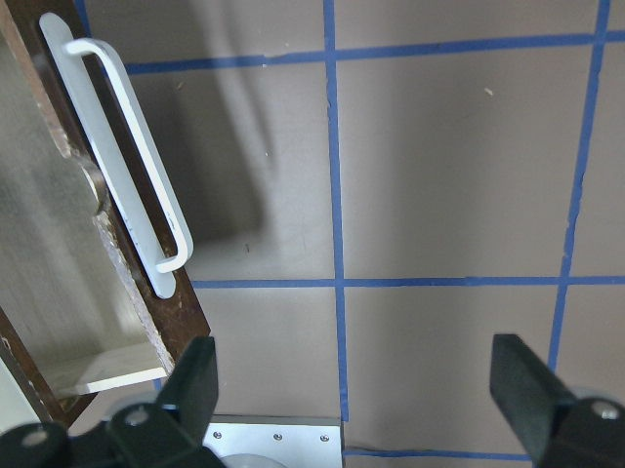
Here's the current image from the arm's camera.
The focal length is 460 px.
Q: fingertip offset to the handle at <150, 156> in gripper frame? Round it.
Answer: Left: 5 inches, up: 2 inches and forward: 7 inches.
